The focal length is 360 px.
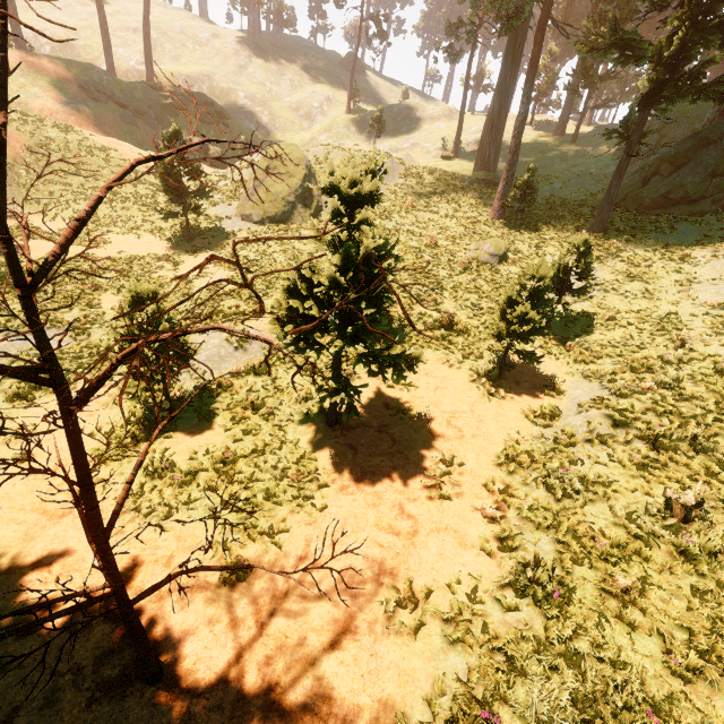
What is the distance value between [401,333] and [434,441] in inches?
212

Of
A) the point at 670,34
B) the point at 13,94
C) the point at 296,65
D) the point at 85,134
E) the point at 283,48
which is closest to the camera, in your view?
the point at 670,34

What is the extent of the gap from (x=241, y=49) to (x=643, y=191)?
220 feet

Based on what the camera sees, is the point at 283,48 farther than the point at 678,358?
Yes

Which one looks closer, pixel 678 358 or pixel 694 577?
pixel 694 577

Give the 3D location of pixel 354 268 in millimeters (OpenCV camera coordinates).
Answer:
(-137, -1743, 6762)

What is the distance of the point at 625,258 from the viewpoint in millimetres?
17172

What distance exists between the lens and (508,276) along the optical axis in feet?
56.3

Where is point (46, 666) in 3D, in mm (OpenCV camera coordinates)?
(-4277, 4139, 4914)

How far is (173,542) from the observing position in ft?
21.5

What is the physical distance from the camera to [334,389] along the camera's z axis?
791 centimetres

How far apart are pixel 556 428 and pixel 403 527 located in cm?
514

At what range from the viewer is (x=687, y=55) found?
1512 centimetres

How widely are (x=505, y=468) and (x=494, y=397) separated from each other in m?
2.83

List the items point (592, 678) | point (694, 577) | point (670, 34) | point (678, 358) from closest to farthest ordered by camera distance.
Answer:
point (592, 678) < point (694, 577) < point (678, 358) < point (670, 34)

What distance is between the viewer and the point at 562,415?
9688 mm

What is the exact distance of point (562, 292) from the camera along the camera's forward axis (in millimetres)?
13734

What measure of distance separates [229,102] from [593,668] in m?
66.7

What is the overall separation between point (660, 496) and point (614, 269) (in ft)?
44.3

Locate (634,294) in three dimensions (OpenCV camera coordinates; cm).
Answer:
(1136, -281, 1511)

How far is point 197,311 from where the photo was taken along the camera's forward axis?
1382cm

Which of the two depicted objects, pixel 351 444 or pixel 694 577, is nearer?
pixel 694 577

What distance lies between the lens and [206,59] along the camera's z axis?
56938 mm
